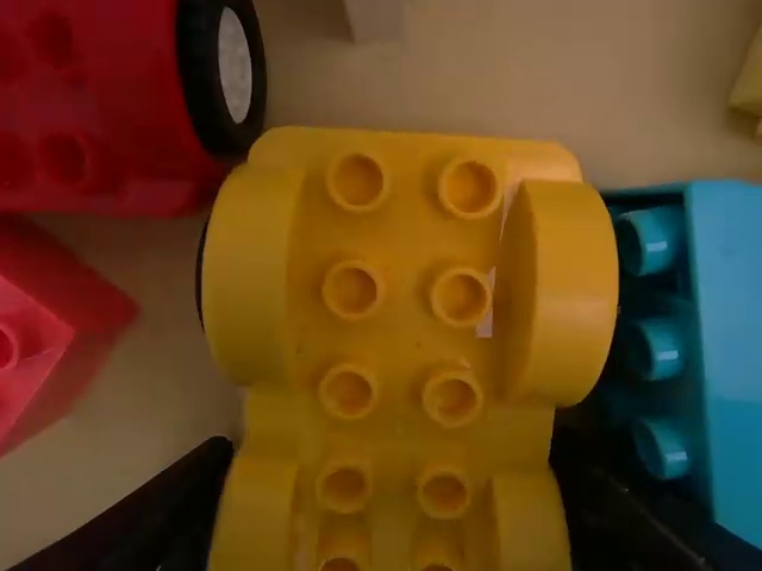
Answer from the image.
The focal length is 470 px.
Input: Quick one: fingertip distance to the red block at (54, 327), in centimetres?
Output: 6.7 cm away.
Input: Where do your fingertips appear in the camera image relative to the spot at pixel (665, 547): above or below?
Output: The fingertips appear above the spot at pixel (665, 547) in the camera image.
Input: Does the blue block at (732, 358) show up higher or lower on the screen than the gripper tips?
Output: The blue block at (732, 358) is higher in the shot.
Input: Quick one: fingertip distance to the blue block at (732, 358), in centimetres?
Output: 6.1 cm away.
